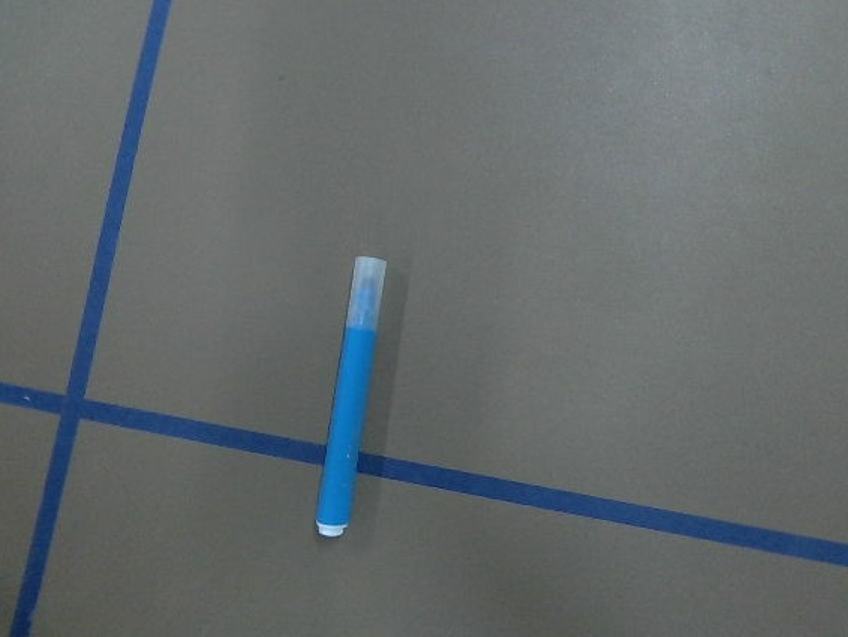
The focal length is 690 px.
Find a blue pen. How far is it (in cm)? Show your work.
Position in the image: (336, 490)
Opposite edges: (330, 535), (371, 258)
Apparent size = √((371 - 330)² + (535 - 258)²) = 280 px
Actual size ≈ 13.3 cm
Distance from the camera = focal length × actual size / apparent size = 690 × 13.3 / 280 = 32.8 cm
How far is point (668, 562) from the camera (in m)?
0.324
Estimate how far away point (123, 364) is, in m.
0.353
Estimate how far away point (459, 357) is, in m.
0.343
